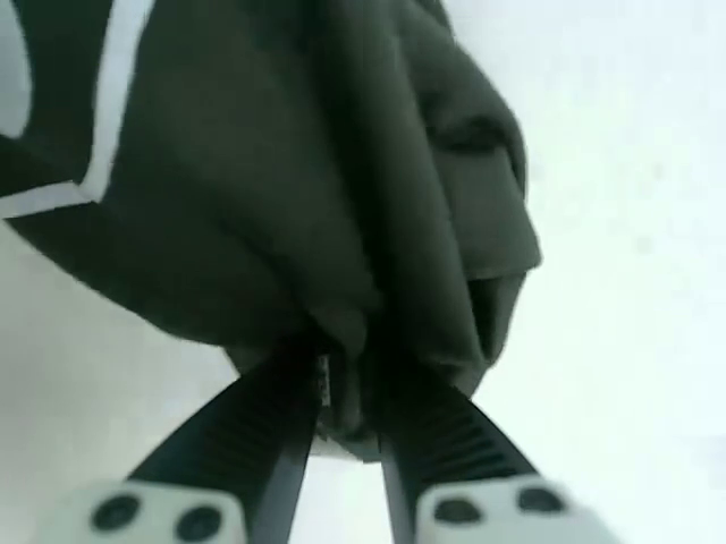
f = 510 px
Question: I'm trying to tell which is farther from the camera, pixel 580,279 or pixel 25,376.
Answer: pixel 25,376

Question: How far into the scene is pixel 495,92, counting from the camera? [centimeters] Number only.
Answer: 10.8

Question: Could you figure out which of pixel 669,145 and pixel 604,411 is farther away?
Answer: pixel 604,411

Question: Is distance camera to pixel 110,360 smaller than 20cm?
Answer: Yes

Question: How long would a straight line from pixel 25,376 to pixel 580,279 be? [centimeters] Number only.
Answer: 16.1

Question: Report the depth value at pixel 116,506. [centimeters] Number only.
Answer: 7.2

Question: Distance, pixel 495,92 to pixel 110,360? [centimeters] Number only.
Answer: 12.7

